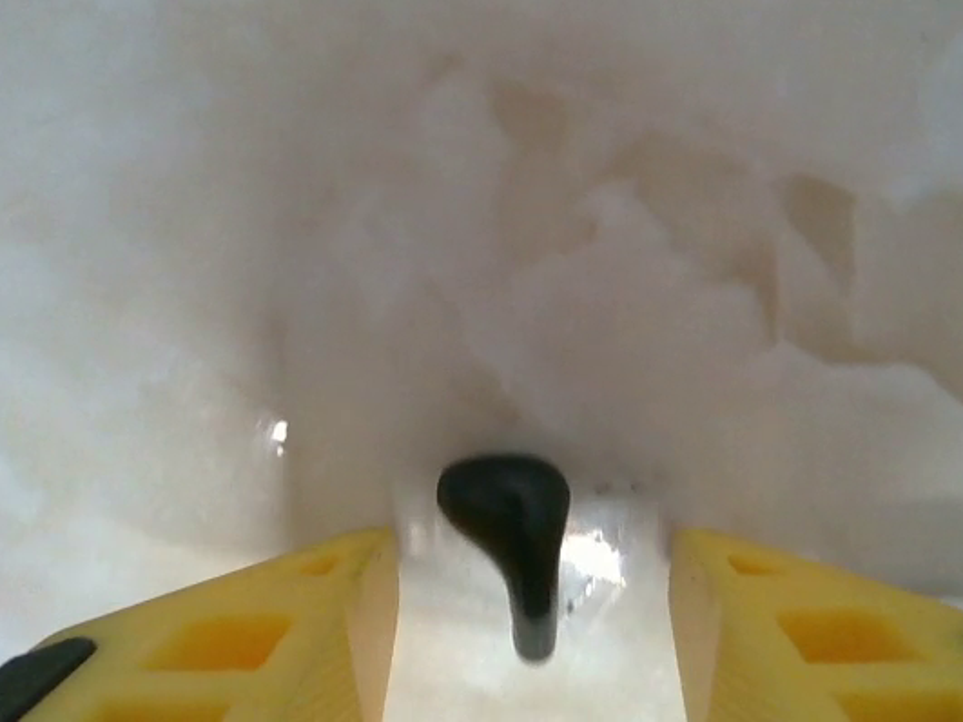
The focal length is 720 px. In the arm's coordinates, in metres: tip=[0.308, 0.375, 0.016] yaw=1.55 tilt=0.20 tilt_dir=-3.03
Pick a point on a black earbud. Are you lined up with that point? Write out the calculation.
Black earbud: at (506, 503)
Spot straight below the gripper: (534, 557)
Error right in the image ≈ -0.004 m
Error up in the image ≈ 0.009 m
Image right, in the arm's axes = (cos(yaw), sin(yaw)) = (cos(1.55), sin(1.55)) = (0.021, 1.000)
Image up, in the arm's axes = (-sin(yaw), cos(yaw)) = (-1.000, 0.021)
Move = error right × image right + error up × image up = -0.004 × (0.021, 1.000) + 0.009 × (-1.000, 0.021) = (-0.009, -0.004) m
New position = tip + move = (0.308, 0.375) + (-0.009, -0.004) = (0.299, 0.371) m
Distance to move = √((-0.009)² + (-0.004)²) = 0.010 m
Lined up (within 0.02 m)? 0.010 < 0.02, so yes
